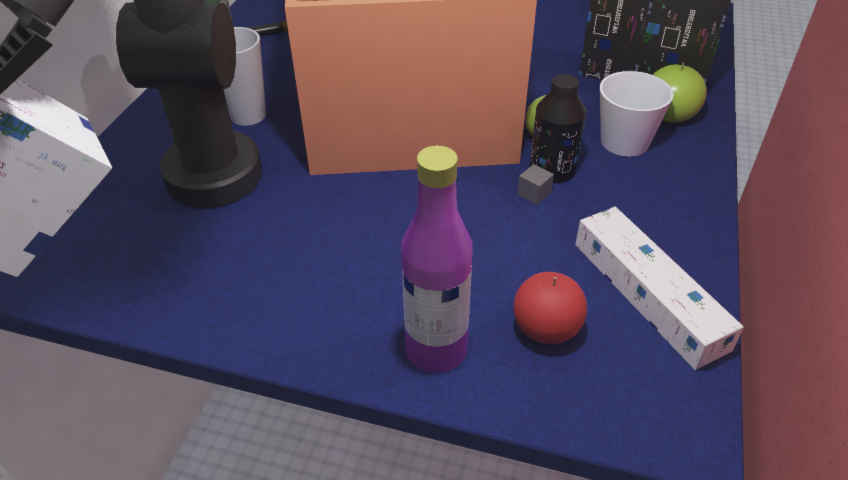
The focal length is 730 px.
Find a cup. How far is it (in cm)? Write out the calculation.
Location: (630, 123)
Endpoints: (636, 72), (636, 155)
Apparent span = 155 − 72 = 83 px
Physical span ≈ 10.6 cm
Depth = focal length × physical span / apparent span = 730 × 10.6 / 83 = 93.2 cm
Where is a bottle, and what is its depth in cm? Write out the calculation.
Location: (559, 129)
Endpoints: (551, 172), (567, 74)
Apparent span = √((567 − 551)² + (172 − 74)²) = 99 px
Physical span ≈ 11.7 cm
Depth = focal length × physical span / apparent span = 730 × 11.7 / 99 = 86.3 cm
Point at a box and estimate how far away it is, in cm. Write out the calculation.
Location: (658, 288)
Endpoints: (587, 217), (725, 354)
Apparent span = √((725 − 587)² + (354 − 217)²) = 194 px
Physical span ≈ 19.4 cm
Depth = focal length × physical span / apparent span = 730 × 19.4 / 194 = 73.0 cm
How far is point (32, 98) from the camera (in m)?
0.44
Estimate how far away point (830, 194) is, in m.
0.93
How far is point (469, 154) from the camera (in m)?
0.90
